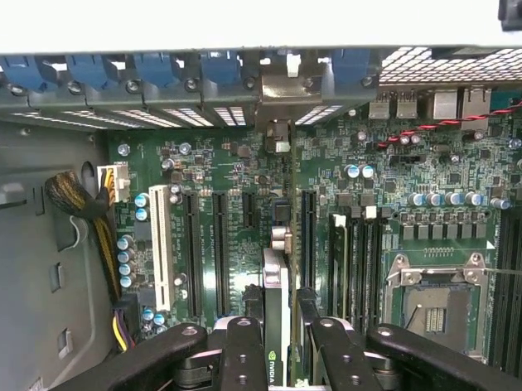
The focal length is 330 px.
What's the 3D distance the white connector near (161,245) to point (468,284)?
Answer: roughly 0.223 m
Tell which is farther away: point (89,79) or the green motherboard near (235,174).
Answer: That's the green motherboard near (235,174).
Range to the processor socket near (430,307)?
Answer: That's 0.240 m.
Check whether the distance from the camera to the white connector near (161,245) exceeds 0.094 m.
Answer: Yes.
